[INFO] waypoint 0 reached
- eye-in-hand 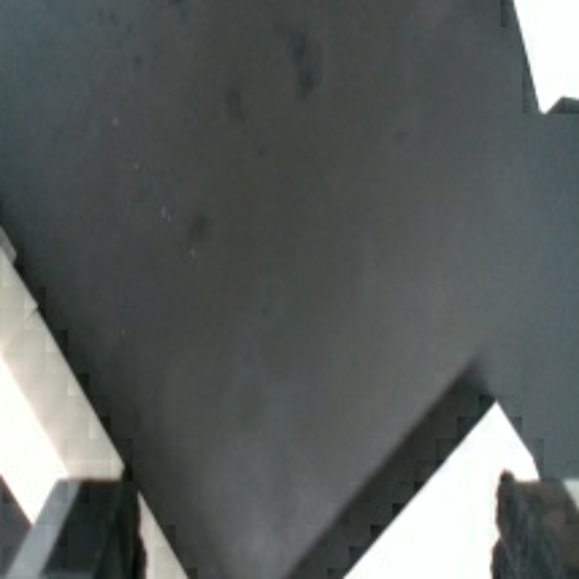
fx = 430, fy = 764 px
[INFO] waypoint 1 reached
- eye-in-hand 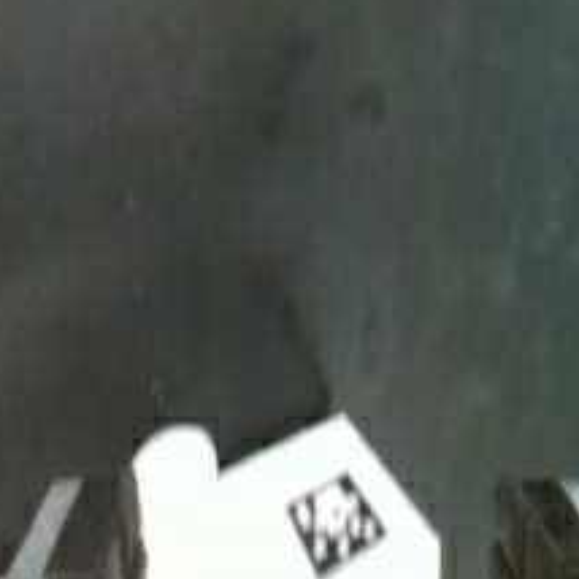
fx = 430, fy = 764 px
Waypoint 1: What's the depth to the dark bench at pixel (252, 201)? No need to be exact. about 124 mm
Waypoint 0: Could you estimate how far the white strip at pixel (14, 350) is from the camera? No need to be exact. about 171 mm
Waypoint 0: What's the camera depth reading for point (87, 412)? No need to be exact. about 194 mm
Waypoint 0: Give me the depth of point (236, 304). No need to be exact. about 193 mm
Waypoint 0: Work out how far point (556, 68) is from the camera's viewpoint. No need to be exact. about 181 mm
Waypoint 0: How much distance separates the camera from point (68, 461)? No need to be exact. about 176 mm
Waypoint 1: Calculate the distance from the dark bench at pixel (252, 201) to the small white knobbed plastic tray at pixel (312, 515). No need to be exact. about 52 mm
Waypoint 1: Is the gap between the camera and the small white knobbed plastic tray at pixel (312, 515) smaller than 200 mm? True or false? true
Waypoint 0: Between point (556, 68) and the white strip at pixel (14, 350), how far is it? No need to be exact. about 232 mm
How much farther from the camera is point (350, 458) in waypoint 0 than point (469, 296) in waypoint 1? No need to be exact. 46 mm
